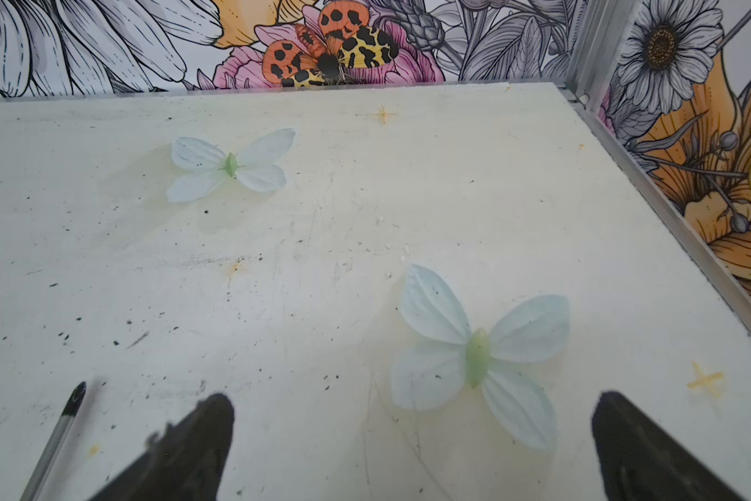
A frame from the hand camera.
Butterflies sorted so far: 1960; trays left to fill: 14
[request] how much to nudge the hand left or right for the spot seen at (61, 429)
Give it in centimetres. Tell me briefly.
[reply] 16.7 centimetres left, more or less.
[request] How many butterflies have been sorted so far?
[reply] So far, 1960 butterflies have been sorted.
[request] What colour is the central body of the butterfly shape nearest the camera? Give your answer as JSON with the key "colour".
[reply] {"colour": "green"}
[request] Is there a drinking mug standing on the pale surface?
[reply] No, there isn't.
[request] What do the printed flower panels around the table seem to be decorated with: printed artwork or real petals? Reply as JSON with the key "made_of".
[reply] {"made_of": "printed artwork"}
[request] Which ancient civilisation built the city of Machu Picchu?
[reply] The Inca
